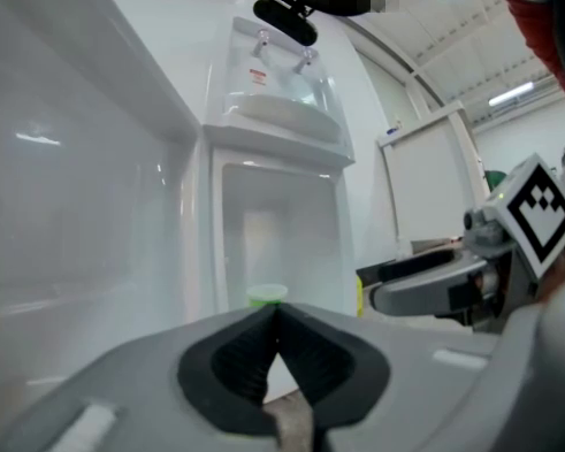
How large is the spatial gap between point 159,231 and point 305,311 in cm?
14.5

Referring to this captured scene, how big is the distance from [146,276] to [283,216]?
34.9 cm

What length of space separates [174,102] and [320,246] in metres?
0.34

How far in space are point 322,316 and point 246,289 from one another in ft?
1.05

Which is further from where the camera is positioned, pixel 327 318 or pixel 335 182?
pixel 335 182

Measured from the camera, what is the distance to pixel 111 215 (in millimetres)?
95

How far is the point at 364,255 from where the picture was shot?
70.9 centimetres

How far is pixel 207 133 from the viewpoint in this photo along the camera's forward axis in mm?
195

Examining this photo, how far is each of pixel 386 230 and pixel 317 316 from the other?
0.88 meters

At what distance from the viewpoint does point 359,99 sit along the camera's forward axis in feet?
3.07

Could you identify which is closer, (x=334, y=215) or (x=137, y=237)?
(x=137, y=237)

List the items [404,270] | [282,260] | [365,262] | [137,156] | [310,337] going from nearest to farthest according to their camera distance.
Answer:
[310,337], [137,156], [404,270], [282,260], [365,262]

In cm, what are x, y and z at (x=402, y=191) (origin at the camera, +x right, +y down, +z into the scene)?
(62.7, -17.5, 81.1)

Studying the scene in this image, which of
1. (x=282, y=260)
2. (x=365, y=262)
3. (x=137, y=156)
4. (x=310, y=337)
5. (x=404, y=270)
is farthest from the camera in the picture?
(x=365, y=262)

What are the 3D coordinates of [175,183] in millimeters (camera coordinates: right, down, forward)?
(-111, -44, 158)

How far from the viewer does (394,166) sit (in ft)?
2.73

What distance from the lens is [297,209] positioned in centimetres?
41.8

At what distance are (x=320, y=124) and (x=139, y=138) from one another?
0.26 m

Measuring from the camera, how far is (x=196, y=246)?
16.8cm

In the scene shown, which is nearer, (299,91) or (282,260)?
(299,91)

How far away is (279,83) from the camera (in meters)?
0.27

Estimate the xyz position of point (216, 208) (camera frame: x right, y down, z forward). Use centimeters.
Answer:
(-8.5, -2.2, 21.5)

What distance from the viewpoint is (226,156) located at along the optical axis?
0.23 m
